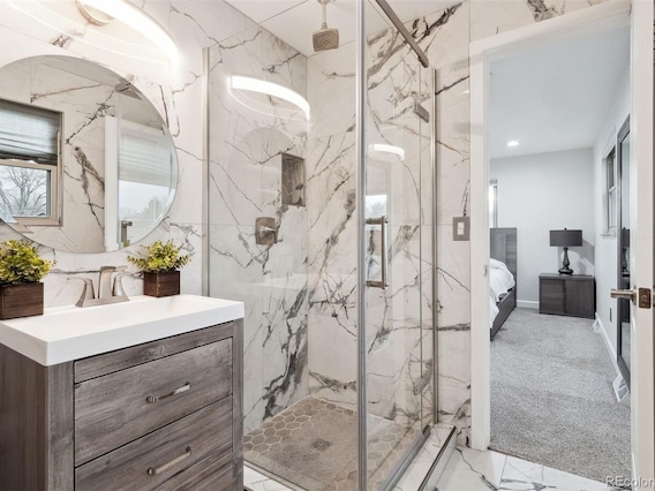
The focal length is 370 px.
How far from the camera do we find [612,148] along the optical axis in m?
3.90

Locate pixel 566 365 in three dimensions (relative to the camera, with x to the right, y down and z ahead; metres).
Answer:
(2.15, 1.09, 3.40)

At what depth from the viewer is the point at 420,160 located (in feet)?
6.44

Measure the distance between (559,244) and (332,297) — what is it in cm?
501

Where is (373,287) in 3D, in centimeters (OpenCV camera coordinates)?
(18, 17, 149)

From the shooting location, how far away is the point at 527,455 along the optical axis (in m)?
1.97

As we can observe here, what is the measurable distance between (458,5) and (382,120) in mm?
1070

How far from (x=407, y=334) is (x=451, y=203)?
2.59 feet

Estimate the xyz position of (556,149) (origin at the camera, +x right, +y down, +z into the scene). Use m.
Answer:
(3.53, -1.49, 5.82)

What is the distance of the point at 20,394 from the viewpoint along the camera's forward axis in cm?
95

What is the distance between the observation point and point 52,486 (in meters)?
0.84

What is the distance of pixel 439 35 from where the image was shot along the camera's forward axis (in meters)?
2.11

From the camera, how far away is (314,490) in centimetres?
158

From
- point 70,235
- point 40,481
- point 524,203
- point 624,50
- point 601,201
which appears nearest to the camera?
point 40,481

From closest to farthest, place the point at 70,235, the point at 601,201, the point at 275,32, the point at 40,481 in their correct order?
1. the point at 40,481
2. the point at 70,235
3. the point at 275,32
4. the point at 601,201

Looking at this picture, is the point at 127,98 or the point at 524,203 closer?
the point at 127,98

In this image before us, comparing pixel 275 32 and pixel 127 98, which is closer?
pixel 127 98

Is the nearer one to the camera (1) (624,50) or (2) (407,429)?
(2) (407,429)

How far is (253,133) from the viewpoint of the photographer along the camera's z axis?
1.82 meters

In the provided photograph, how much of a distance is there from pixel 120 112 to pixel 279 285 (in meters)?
1.07

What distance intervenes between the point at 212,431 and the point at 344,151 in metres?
1.28

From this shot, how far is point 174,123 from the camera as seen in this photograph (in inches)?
69.0

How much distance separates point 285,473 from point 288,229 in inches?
44.7
